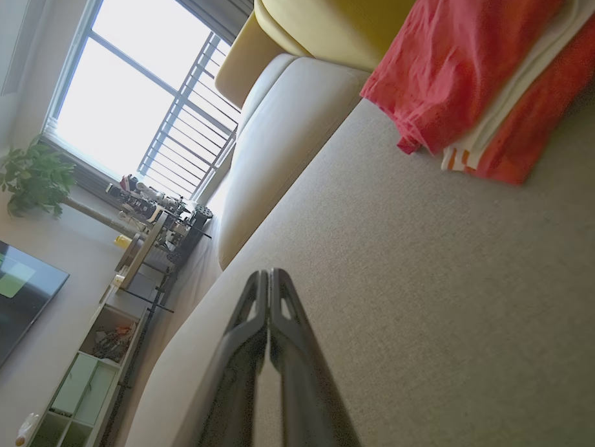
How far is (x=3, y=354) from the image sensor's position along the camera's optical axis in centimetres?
191.3

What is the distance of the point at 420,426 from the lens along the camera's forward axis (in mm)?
158

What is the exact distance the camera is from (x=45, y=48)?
3065 mm

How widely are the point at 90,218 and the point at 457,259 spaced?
13.343 ft

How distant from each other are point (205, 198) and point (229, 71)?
1796 millimetres

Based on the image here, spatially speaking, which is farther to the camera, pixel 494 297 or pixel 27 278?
pixel 27 278

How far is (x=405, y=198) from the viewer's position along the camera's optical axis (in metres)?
0.249

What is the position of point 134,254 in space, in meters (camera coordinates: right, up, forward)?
(-1.602, -0.300, 2.970)

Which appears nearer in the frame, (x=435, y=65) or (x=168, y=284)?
(x=435, y=65)

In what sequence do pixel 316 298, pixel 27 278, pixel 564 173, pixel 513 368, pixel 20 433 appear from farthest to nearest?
1. pixel 27 278
2. pixel 20 433
3. pixel 316 298
4. pixel 564 173
5. pixel 513 368

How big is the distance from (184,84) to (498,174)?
4.009 meters

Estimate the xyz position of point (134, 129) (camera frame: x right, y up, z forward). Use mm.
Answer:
(-1988, 1145, 3795)

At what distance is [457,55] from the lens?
205mm

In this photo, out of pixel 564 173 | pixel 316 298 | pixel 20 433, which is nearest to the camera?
pixel 564 173

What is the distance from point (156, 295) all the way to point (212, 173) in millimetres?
1796

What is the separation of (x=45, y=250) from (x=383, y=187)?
3.531 meters

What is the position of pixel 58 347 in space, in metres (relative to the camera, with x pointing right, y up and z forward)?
(-1.880, -0.967, 2.239)

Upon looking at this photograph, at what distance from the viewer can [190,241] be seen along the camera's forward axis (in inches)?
122.08

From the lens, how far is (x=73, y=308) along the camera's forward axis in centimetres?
254.2

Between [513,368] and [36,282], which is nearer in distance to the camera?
[513,368]

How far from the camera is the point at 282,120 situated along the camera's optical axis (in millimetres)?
902

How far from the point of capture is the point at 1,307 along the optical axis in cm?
211.7

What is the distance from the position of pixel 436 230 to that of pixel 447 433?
114mm
